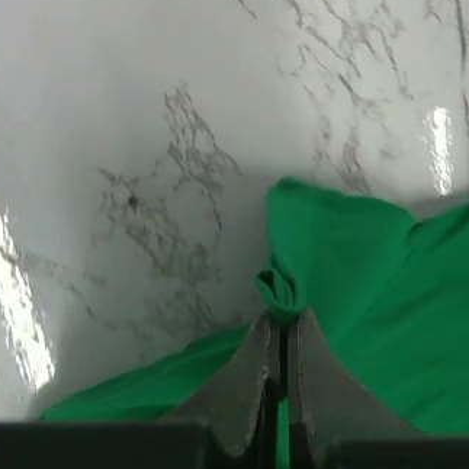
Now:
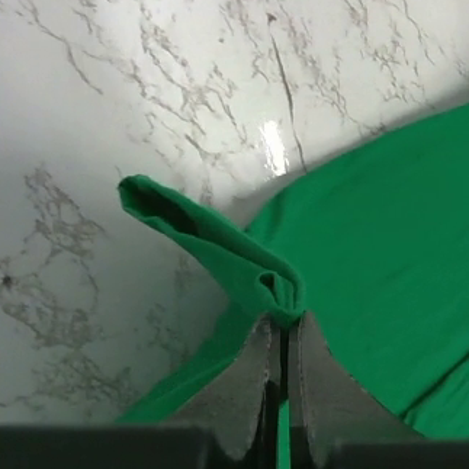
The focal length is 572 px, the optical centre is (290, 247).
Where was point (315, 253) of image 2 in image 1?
[465, 230]
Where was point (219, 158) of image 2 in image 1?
[372, 106]
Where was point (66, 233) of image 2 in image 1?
[197, 161]
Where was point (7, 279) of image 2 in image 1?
[134, 200]
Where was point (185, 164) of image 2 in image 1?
[333, 107]
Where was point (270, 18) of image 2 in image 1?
out of view
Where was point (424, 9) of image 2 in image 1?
out of view
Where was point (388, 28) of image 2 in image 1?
out of view
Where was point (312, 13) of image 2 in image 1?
out of view
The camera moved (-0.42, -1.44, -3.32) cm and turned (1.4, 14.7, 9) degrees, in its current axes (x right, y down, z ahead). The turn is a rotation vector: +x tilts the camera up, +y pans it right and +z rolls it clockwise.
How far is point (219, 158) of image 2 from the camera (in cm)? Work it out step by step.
Match in image 1: (372, 106)
Lens distortion: small
Without the rotation = (372, 106) rotated by (-1.4, -14.7, -9) degrees = (203, 121)
Shift in y = 121 - 158 = -37 px
Pixels from centre = 121 - 247 = -126 px
Depth = (focal length * move down - pixels from centre * move ahead) / shift = (572 * (-1.44) - (-126) * (-3.32)) / (-37) = (-823.68 - 418.32) / (-37) = -1242 / (-37) = 33.6 cm
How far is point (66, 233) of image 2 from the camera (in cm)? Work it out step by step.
Match in image 1: (197, 161)
Lens distortion: small
Without the rotation = (197, 161) rotated by (-1.4, -14.7, -9) degrees = (25, 198)
Shift in x = 25 - 66 = -41 px
Pixels from centre = 25 - 290 = -265 px
Depth = (focal length * move right - pixels from centre * move ahead) / shift = (572 * (-0.42) - (-265) * (-3.32)) / (-41) = (-240.24 - 879.8) / (-41) = -1120.04 / (-41) = 27.3 cm
